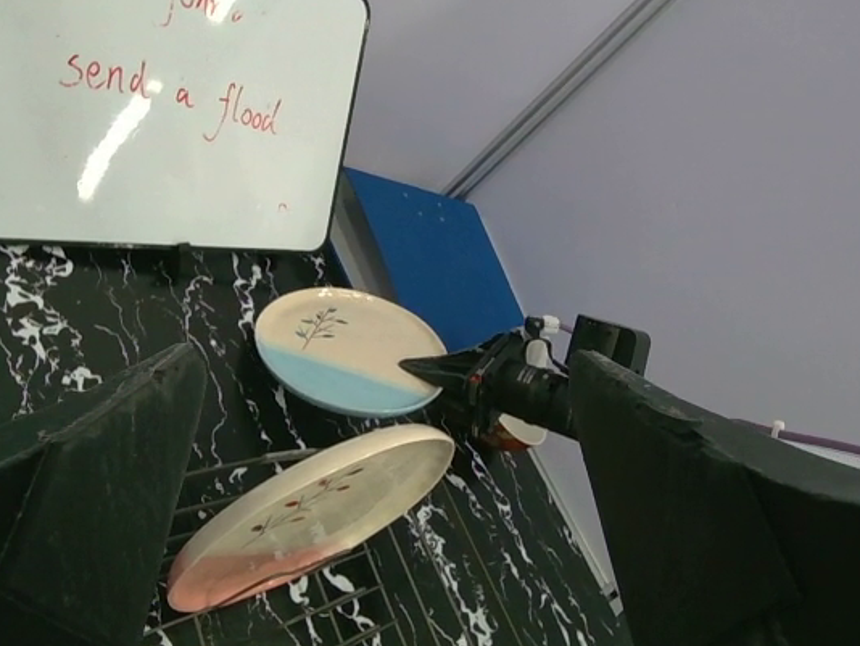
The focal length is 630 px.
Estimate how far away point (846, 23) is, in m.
0.751
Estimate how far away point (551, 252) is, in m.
0.986
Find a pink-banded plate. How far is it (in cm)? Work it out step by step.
Location: (327, 503)
Edges: (168, 590), (450, 438)
Span in pixels = √((450 − 168)² + (590 − 438)²) = 320 px
Actual span ≈ 19.2 cm
Distance from the camera = focal length × actual span / span in pixels = 630 × 19.2 / 320 = 37.8 cm
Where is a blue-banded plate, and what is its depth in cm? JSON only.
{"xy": [332, 342], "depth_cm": 68.3}
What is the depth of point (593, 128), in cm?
95.2
